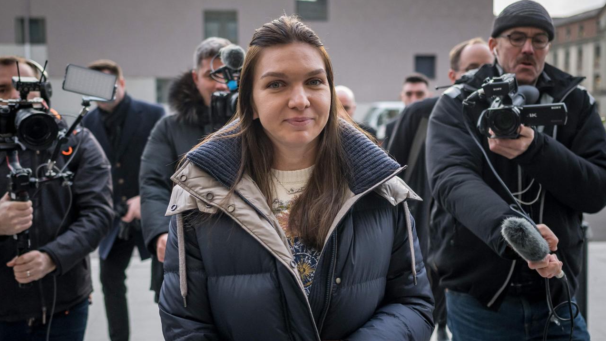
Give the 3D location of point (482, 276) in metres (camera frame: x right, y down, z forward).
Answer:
(0.81, 0.48, 2.62)

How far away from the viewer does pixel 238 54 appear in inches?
127

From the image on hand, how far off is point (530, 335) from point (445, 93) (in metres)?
1.17

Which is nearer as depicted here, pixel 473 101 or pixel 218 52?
pixel 473 101

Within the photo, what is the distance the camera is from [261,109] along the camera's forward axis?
2.01 meters

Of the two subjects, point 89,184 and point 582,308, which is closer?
point 89,184

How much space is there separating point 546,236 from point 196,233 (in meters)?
1.37

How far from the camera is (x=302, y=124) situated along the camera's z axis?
1972 millimetres

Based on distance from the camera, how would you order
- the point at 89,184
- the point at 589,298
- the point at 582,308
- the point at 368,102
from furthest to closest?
the point at 368,102 > the point at 589,298 > the point at 582,308 > the point at 89,184

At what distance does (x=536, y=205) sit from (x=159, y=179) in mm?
2125

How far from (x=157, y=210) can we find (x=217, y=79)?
846 millimetres

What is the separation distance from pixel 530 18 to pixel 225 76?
63.5 inches

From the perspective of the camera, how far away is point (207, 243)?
74.3 inches

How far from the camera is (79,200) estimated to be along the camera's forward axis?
336 cm

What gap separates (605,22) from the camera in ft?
156

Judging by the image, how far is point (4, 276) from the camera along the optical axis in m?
3.04

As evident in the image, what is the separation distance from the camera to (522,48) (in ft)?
8.79

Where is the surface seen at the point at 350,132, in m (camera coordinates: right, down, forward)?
(0.18, -0.14, 2.18)

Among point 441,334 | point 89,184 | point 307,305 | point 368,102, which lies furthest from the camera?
point 368,102

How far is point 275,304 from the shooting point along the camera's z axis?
183 cm

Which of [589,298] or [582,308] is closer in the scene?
[582,308]

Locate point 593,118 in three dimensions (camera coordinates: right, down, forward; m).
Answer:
(1.32, -0.24, 2.64)

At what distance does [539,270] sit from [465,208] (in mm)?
389
